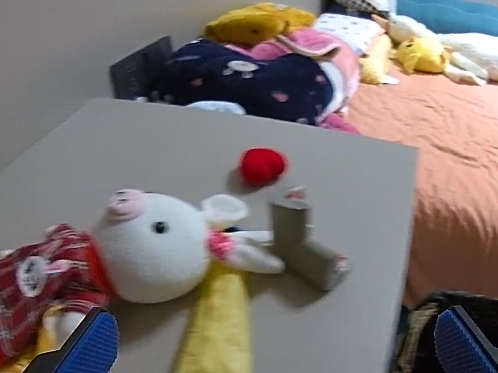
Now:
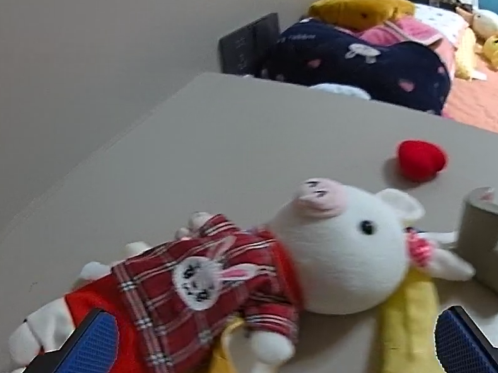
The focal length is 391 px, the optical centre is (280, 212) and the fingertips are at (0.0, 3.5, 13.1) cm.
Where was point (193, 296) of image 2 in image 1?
[28, 287]
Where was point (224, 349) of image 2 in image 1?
[45, 326]
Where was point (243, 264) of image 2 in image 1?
[61, 260]
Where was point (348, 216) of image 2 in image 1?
[144, 218]
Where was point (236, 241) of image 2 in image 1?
[62, 243]
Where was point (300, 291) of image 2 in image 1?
[109, 282]
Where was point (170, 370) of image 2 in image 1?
[10, 343]
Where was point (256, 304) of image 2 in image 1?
[72, 292]
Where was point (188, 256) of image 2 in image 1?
[29, 256]
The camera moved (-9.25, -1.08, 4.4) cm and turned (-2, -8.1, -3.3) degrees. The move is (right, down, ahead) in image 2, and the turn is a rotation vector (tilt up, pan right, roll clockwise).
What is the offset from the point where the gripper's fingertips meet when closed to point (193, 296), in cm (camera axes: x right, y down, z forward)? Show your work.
Match in image 1: (28, 287)
Lens distortion: too large to triangulate
Estimated depth ≈ 19.7 cm
Right of the camera ≈ -4.6 cm
Down from the camera ≈ 4.4 cm
Offset = (right, down, depth) - fingertips = (-4.6, 4.4, 19.7) - (0.0, 3.5, 13.1) = (-4.6, 0.9, 6.6) cm
Between the fingers? no
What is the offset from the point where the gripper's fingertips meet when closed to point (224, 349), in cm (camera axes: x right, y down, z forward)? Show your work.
Match in image 1: (45, 326)
Lens distortion: too large to triangulate
Estimated depth ≈ 18.3 cm
Right of the camera ≈ -2.8 cm
Down from the camera ≈ 6.8 cm
Offset = (right, down, depth) - fingertips = (-2.8, 6.8, 18.3) - (0.0, 3.5, 13.1) = (-2.8, 3.3, 5.2) cm
Between the fingers? no
